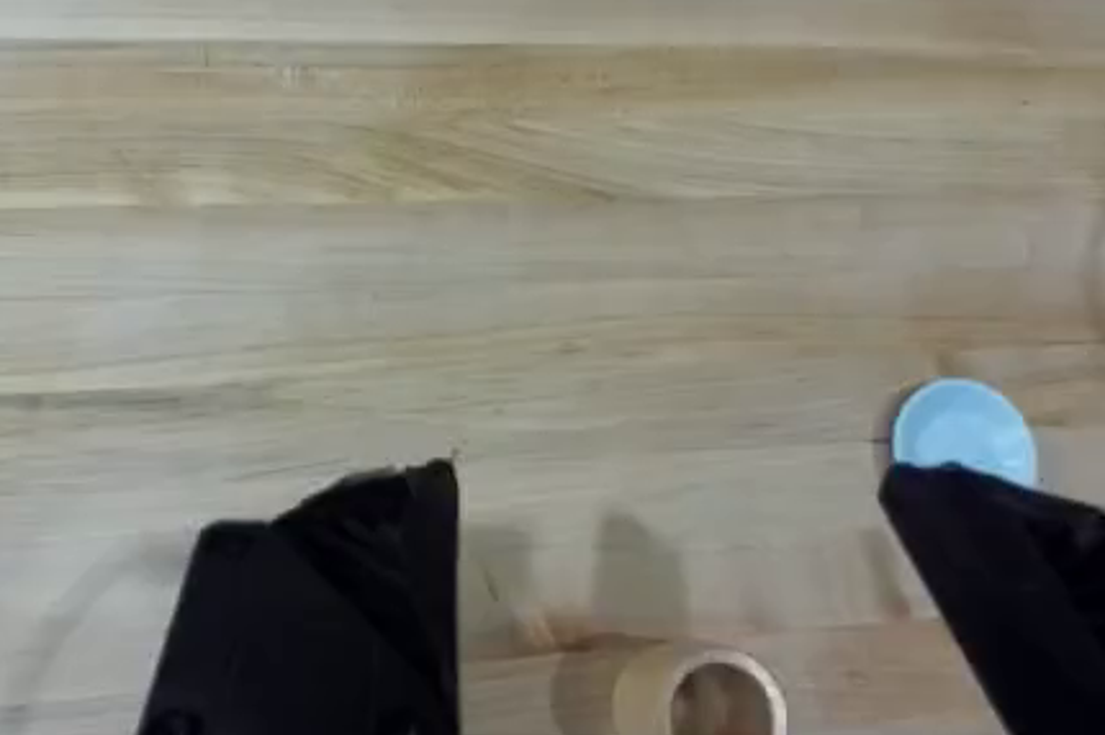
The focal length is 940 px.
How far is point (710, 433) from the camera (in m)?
0.473
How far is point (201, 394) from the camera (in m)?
0.442
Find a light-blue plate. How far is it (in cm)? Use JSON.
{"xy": [962, 427], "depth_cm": 48.7}
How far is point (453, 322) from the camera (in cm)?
46.7
